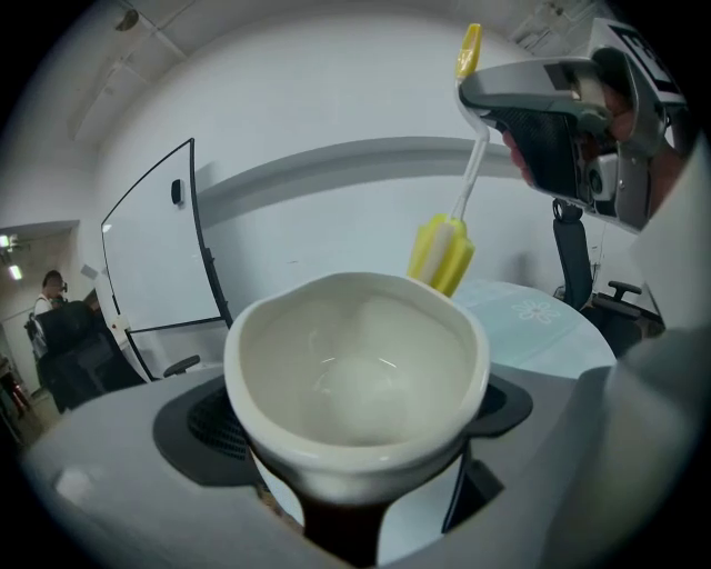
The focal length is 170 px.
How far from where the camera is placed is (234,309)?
1.014 metres

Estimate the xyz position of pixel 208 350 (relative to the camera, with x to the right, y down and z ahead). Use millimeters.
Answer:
(-1232, 587, 1070)

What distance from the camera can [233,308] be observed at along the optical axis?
39.81 inches

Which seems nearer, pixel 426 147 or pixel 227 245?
pixel 426 147

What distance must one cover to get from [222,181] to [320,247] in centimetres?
67.8

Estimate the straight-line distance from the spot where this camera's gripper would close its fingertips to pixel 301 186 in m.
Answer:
1.029

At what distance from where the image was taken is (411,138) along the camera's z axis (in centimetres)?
70.9

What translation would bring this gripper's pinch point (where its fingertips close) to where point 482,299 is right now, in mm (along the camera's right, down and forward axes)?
(480, 21, 448)

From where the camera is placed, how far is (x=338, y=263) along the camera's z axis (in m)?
0.987

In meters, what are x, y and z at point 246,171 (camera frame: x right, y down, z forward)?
(-0.578, -0.571, 0.696)

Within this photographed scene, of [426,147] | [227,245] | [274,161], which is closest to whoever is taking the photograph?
[274,161]

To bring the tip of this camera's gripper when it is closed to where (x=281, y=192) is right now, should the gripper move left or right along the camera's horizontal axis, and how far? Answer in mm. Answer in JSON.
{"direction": "left", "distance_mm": 448}

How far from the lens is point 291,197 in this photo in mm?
888

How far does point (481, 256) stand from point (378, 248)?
75.2 cm

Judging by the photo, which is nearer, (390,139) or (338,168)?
(390,139)

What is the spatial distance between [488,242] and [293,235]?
1306mm

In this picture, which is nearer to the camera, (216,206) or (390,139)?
(390,139)

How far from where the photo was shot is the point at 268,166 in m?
0.718

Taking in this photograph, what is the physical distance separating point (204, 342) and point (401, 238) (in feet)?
5.566

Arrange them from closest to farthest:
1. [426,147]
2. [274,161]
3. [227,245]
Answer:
[274,161], [426,147], [227,245]

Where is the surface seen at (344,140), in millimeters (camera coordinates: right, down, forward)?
(-56, -695, 691)

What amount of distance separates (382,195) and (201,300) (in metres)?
1.137

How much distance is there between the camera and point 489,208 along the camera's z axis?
3.138 feet

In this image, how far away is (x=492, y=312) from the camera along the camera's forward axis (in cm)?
46.7

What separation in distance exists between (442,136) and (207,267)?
1.390 meters

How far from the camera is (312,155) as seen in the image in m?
0.734
